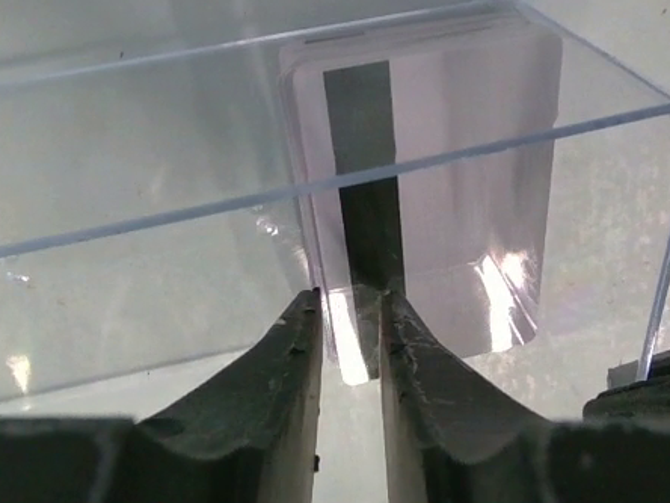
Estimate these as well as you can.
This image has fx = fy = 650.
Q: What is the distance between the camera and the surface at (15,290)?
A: It's roughly 6.5 inches from the lens.
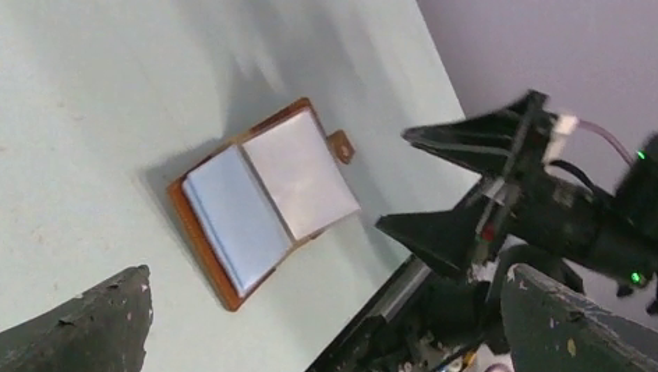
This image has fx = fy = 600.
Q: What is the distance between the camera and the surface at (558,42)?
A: It's roughly 29.1 inches from the lens.
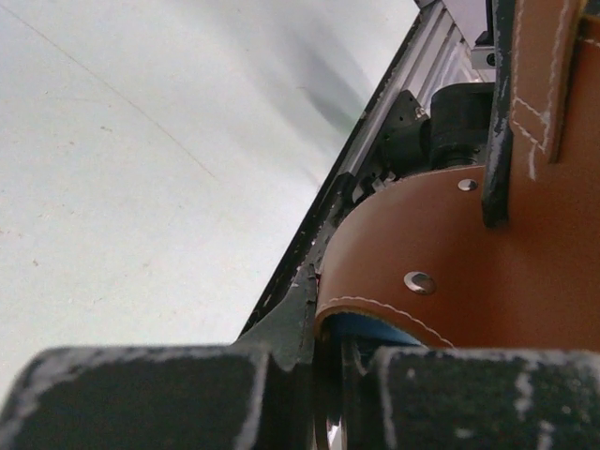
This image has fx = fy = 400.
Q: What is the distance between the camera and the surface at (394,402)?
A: It's roughly 1.2 inches from the lens.
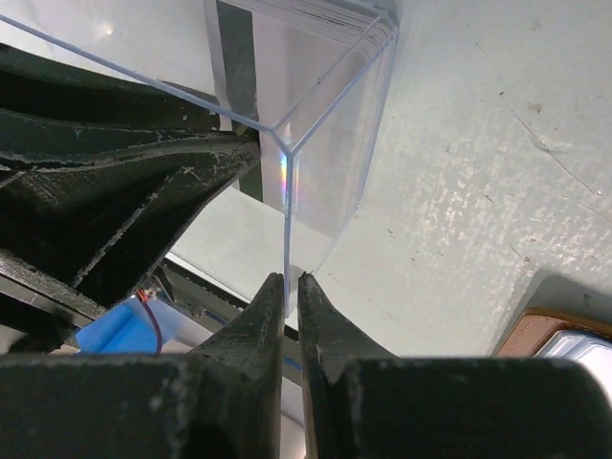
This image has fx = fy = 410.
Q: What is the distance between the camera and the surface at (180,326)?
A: It's roughly 22.5 inches from the lens.
